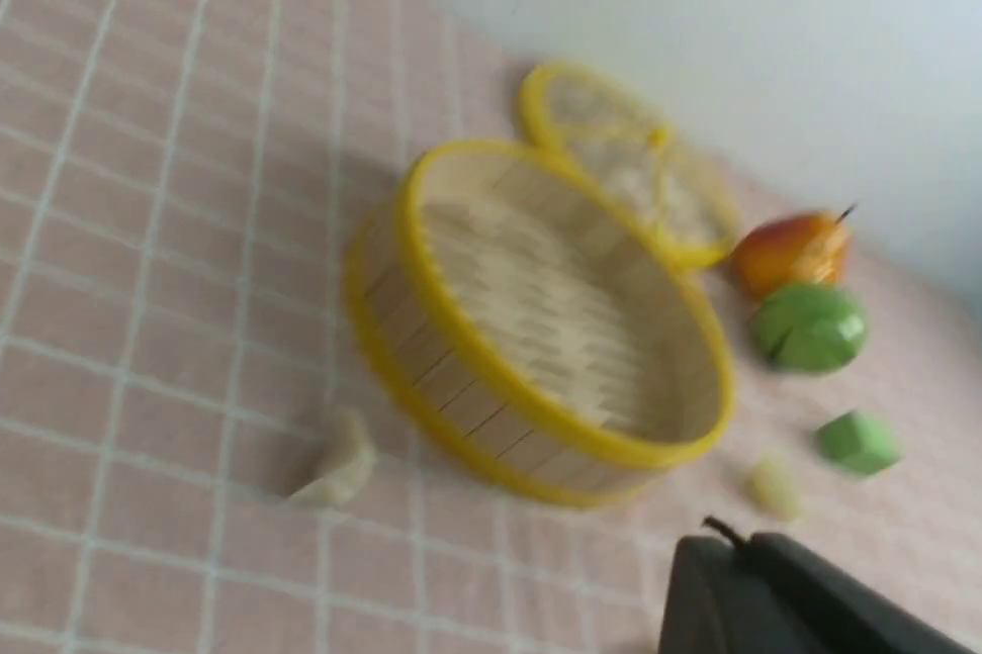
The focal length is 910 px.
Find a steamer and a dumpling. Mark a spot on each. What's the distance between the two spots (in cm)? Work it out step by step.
Steamer: at (434, 374), depth ≈ 44.3 cm
Dumpling: at (340, 467), depth ≈ 44.1 cm
Offset in the image plane ≈ 6.4 cm
Depth offset = 44.3 - 44.1 = 0.2 cm
Straight-line distance = √(offset in the image plane² + depth offset²) = √(6.4² + 0.2²) = 6.4 cm
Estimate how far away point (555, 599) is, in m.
0.477
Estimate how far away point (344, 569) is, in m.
0.410
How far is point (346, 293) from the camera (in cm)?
51.2
